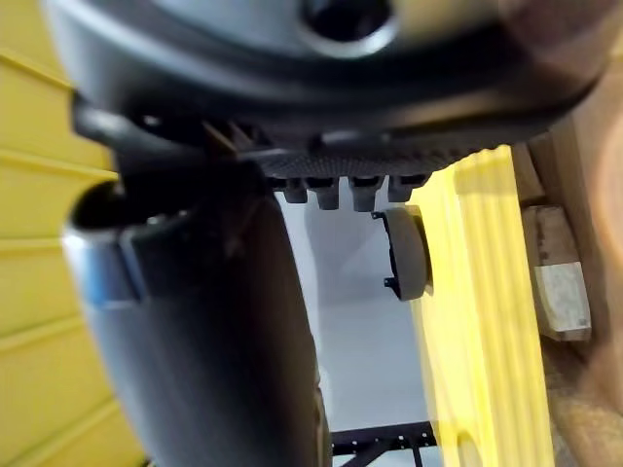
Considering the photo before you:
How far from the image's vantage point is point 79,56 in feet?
0.17

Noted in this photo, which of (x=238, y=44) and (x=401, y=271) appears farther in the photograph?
(x=401, y=271)

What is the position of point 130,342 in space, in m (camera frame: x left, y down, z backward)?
(0.036, 0.020, -0.057)

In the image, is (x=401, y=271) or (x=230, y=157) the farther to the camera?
(x=401, y=271)

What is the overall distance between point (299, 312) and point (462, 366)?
7.18 inches

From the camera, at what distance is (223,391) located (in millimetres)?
61

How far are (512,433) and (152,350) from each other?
0.25 meters

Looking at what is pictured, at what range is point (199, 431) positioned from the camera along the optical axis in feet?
0.21

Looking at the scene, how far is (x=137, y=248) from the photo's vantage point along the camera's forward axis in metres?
0.05

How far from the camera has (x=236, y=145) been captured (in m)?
0.06

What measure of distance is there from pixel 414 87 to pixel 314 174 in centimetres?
3.7

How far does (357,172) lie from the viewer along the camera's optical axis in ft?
0.28

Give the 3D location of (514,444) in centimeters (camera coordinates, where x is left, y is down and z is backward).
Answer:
(-13.6, 14.2, -20.5)

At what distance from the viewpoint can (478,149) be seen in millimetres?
71

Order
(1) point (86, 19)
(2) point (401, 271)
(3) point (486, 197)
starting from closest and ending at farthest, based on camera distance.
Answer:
(1) point (86, 19), (3) point (486, 197), (2) point (401, 271)

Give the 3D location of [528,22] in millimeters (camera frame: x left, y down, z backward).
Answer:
(-35, -37, -49)

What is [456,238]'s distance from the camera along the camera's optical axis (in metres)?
0.19

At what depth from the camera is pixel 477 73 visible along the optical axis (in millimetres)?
53

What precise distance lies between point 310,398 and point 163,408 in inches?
1.44

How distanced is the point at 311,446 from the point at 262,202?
0.06m

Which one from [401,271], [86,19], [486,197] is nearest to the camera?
[86,19]

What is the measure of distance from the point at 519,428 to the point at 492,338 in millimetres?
71
